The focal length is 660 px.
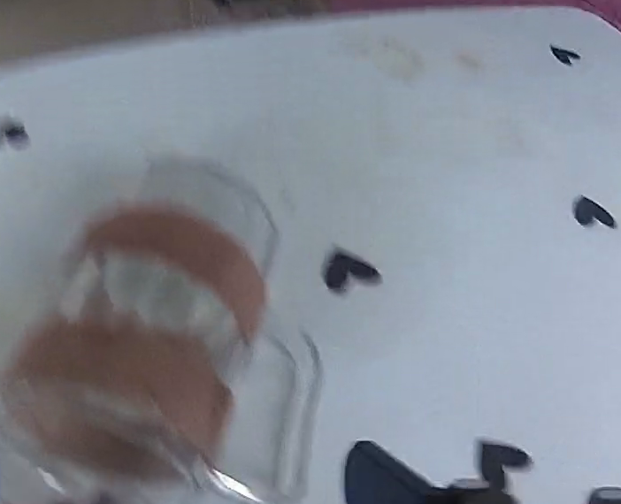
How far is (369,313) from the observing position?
284 millimetres

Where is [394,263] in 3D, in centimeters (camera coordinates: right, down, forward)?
(3.9, 0.5, 30.5)

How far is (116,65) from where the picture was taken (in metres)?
0.408

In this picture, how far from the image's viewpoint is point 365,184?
1.117ft

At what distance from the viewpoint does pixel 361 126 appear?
37.6 cm

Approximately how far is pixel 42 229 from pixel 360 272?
154mm

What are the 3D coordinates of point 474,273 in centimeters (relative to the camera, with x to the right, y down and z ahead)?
(7.8, 0.9, 30.6)

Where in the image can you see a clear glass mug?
[163, 343]

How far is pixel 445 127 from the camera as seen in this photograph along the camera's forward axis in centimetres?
38.2

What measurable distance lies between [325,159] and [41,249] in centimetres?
15.4

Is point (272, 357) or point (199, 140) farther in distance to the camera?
point (199, 140)

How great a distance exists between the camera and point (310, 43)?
0.438 meters

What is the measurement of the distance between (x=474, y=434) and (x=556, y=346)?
0.064 meters

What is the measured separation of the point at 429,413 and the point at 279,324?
0.073 metres

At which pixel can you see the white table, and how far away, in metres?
(525,202), 0.344 metres

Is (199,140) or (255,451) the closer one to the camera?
(255,451)

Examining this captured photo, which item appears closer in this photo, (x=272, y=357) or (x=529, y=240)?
(x=272, y=357)

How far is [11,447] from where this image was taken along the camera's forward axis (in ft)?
0.732

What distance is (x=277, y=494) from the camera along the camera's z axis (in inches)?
8.82
